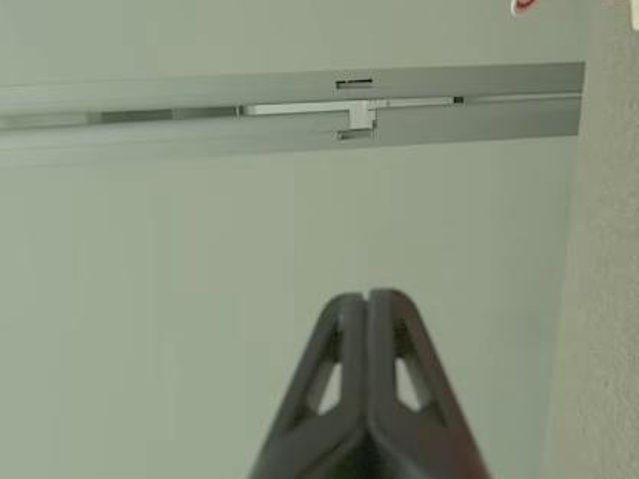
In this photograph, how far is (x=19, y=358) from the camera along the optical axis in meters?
0.64

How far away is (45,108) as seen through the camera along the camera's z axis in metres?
0.56

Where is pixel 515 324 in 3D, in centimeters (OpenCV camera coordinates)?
(17.0, 7.3, 64.9)

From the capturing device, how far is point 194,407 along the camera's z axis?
2.190ft

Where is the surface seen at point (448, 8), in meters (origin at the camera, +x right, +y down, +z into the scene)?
(0.095, -0.168, 0.550)

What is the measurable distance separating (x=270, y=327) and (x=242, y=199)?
11.6 cm

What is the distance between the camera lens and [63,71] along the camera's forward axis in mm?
553

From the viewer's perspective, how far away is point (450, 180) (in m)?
0.59

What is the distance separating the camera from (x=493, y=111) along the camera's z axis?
1.884 feet

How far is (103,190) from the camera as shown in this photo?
586 millimetres

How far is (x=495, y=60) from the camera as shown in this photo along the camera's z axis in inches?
22.30

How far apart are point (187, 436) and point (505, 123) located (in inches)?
15.23

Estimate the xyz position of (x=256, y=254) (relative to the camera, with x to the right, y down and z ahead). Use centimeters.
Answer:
(-5.0, 1.2, 61.2)

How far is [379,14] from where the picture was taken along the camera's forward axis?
0.55m

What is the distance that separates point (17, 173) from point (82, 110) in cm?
7.1
